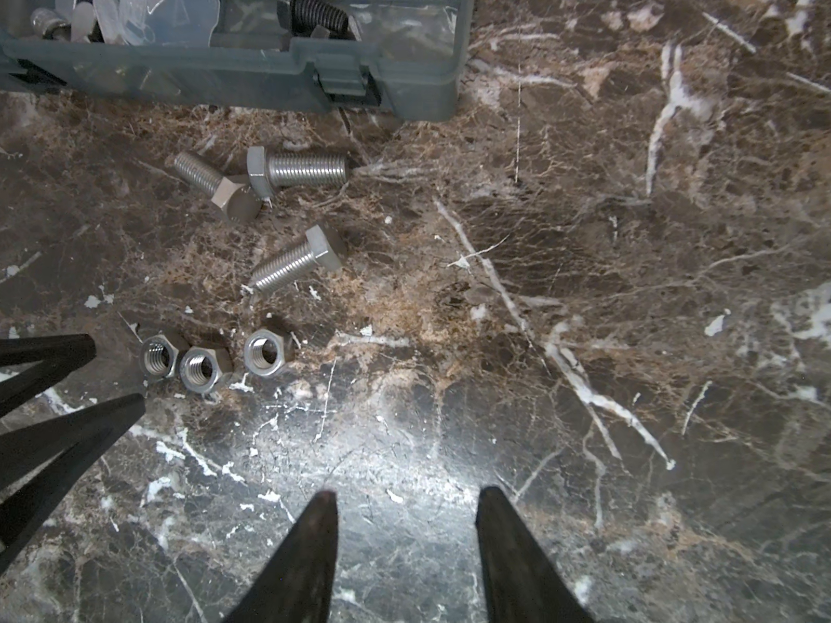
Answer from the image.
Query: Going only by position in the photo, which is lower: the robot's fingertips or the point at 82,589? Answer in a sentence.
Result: The point at 82,589 is lower in the photo.
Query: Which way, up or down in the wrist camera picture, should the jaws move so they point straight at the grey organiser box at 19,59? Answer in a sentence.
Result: As shown by the wrist cam, the gripper reaches the grey organiser box in aim by moving up.
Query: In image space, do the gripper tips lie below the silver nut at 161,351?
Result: Yes.
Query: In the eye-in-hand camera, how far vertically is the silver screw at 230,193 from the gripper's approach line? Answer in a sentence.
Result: Viewed through the wrist-mounted camera, the silver screw at 230,193 is displaced vertically from the gripper's boresight by 5.7 cm up.
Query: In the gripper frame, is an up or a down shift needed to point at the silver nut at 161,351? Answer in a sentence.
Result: For pointing at the silver nut at 161,351, the required vertical shift in the end effector's frame is down.
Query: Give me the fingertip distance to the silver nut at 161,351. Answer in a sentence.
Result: The gap between the jaw tips and the silver nut at 161,351 is about 18.6 cm.
